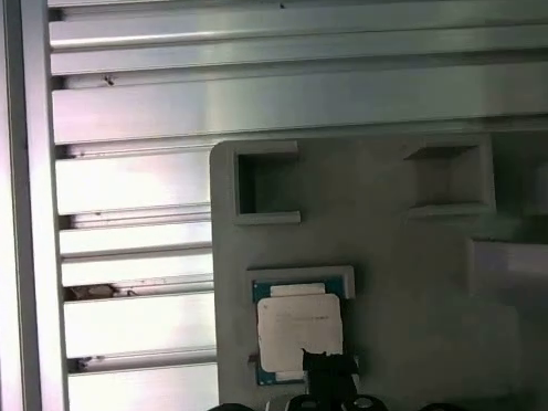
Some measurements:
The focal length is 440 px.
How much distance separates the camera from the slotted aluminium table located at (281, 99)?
0.250 m, roughly.
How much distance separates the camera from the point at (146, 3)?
0.255 m, roughly.
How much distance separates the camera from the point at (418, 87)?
0.249 m, roughly.
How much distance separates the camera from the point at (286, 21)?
0.253 m, roughly.
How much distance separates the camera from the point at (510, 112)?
0.247 m, roughly.
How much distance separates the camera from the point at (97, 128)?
0.252 m, roughly.
